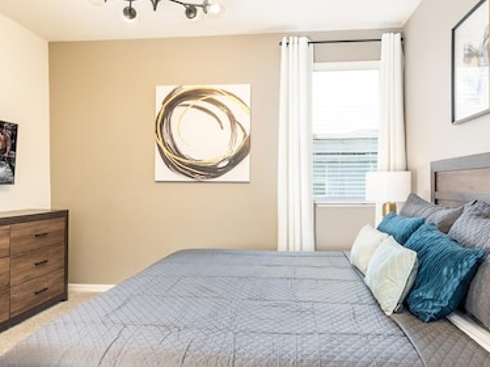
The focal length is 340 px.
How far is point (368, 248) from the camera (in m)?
2.072
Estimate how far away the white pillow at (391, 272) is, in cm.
145.0
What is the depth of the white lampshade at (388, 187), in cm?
291.0
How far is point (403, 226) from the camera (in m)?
1.927
